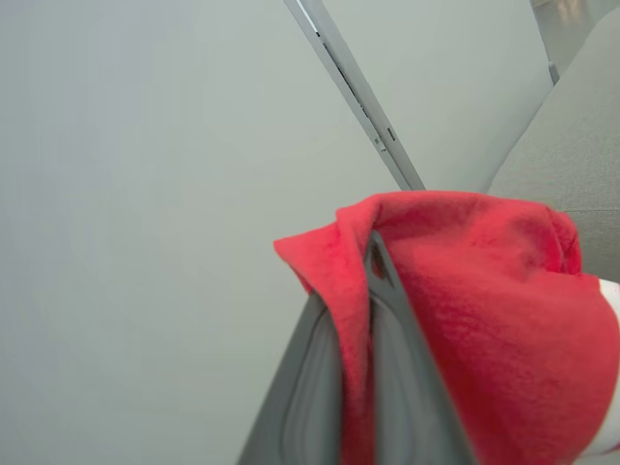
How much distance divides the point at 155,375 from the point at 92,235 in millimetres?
243

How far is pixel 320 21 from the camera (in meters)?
0.661

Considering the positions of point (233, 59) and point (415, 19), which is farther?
point (415, 19)

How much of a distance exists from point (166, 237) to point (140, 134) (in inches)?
6.54

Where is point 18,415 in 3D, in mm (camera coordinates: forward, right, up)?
(456, -399, -251)

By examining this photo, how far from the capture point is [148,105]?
513mm

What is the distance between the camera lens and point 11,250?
443 millimetres

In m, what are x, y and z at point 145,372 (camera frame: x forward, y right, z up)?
(0.532, -0.260, -0.223)

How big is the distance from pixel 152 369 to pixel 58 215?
0.271 metres

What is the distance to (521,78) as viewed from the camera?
40.59 inches

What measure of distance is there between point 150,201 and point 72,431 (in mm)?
357

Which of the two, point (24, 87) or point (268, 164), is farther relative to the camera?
point (268, 164)

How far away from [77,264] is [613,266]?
0.771m

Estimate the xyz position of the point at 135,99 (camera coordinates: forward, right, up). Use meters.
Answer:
(0.503, -0.267, 0.205)

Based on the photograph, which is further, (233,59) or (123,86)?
(233,59)

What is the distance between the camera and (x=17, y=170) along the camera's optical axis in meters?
0.440

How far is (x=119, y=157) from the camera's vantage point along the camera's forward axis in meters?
0.498

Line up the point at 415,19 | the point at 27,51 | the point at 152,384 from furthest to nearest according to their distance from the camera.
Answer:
1. the point at 415,19
2. the point at 152,384
3. the point at 27,51

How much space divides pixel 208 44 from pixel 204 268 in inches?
15.40

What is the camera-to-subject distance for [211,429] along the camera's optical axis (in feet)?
1.910

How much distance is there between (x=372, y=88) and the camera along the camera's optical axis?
731 mm

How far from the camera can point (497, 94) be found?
0.968 m

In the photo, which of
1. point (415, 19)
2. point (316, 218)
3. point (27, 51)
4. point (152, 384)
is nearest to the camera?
point (27, 51)
